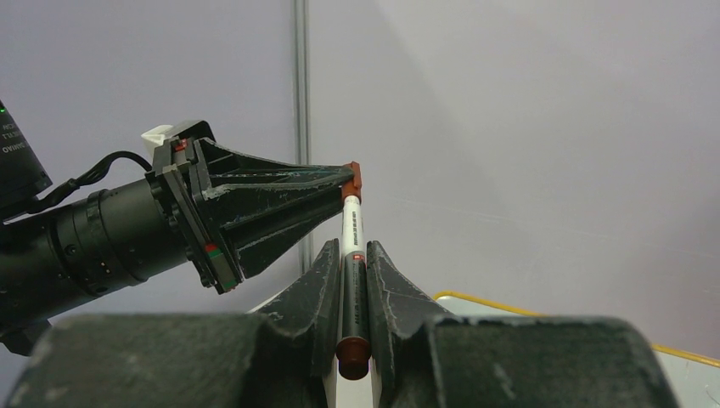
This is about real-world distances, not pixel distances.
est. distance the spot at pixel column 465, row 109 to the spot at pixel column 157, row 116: 22 inches.
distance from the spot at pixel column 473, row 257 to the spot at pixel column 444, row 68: 16 inches.
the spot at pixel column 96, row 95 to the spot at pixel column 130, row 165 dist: 5 inches.
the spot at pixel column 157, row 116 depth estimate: 25 inches.
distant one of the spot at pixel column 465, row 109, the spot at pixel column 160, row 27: The spot at pixel column 465, row 109.
